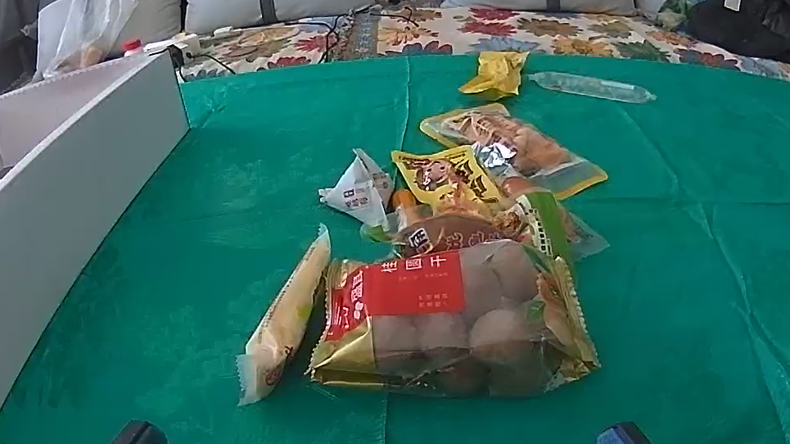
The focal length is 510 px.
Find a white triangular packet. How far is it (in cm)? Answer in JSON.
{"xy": [360, 192], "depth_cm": 33.6}
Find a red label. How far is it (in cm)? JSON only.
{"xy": [420, 285], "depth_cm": 22.1}
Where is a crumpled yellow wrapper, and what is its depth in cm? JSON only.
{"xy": [495, 74], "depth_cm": 51.5}
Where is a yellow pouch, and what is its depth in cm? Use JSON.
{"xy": [450, 180], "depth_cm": 35.4}
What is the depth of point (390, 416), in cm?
22.6
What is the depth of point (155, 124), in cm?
44.3
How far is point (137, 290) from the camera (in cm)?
31.4
